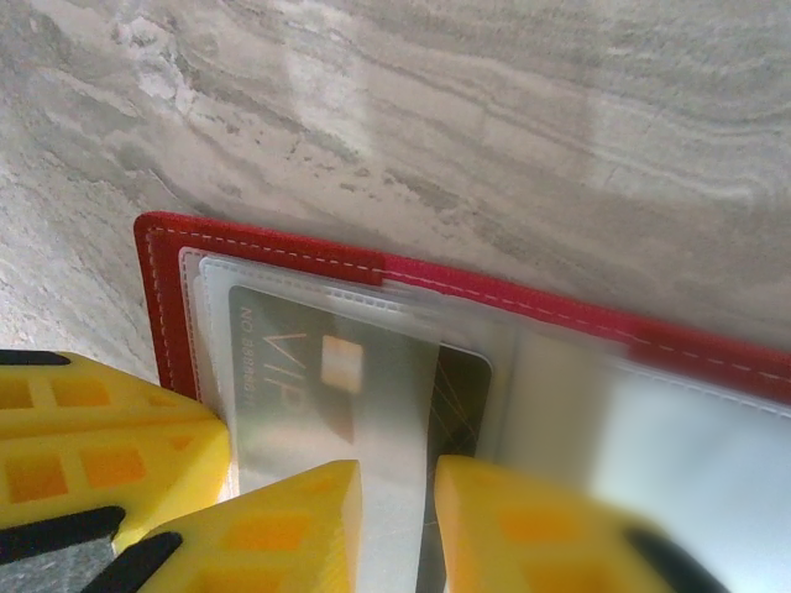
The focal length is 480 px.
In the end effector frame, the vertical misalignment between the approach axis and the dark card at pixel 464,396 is two centimetres up.
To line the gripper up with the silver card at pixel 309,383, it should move two centimetres to the left and one centimetre up.
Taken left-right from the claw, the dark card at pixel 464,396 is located one centimetre to the right.
